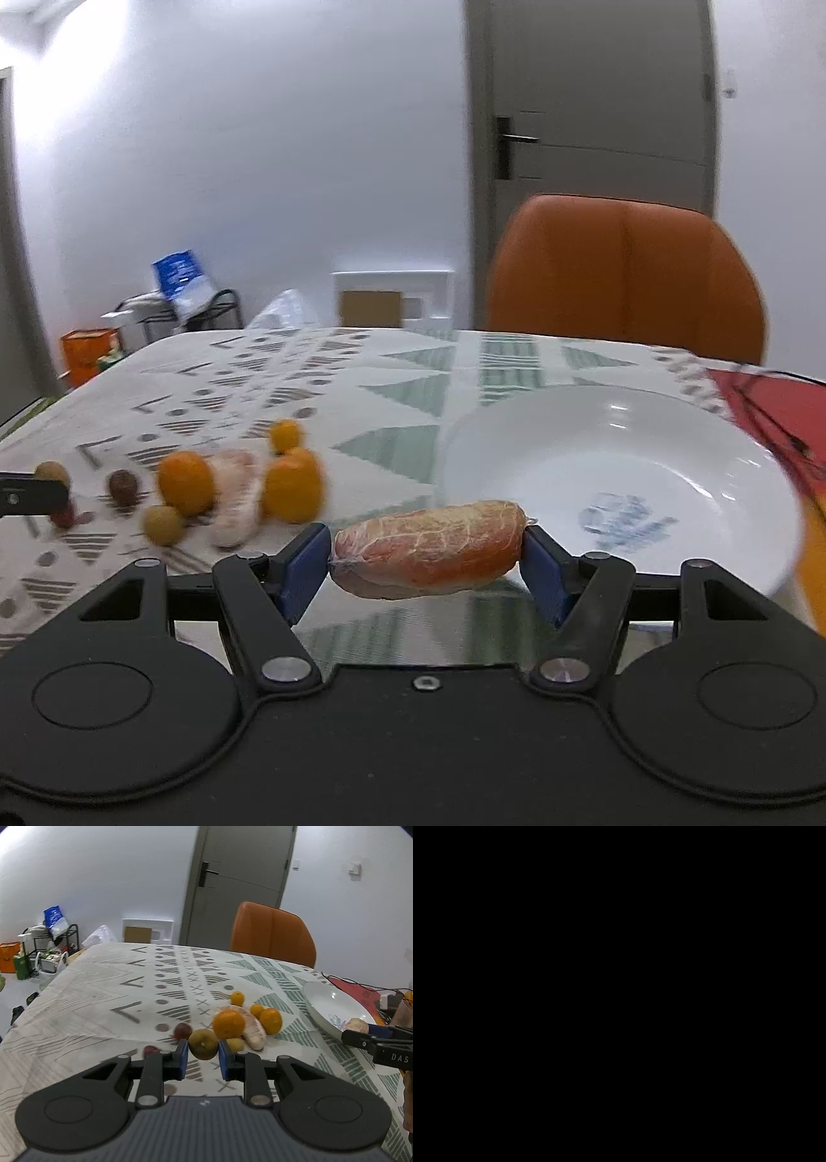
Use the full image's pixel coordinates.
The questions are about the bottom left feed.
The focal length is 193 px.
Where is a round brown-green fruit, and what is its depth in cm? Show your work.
Location: (203, 1043)
Edge pixels: (203, 1029), (203, 1060)
Apparent size = 1060 - 1029 = 31 px
Real size ~ 2.4 cm
Depth = focal length * real size / apparent size = 193 * 2.4 / 31 = 14.9 cm
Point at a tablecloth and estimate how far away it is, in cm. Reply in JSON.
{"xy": [98, 991], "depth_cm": 28.3}
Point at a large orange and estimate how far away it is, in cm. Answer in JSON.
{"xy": [228, 1023], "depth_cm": 23.6}
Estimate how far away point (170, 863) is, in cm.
129.6
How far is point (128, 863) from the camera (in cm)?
123.2
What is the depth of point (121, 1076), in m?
0.07
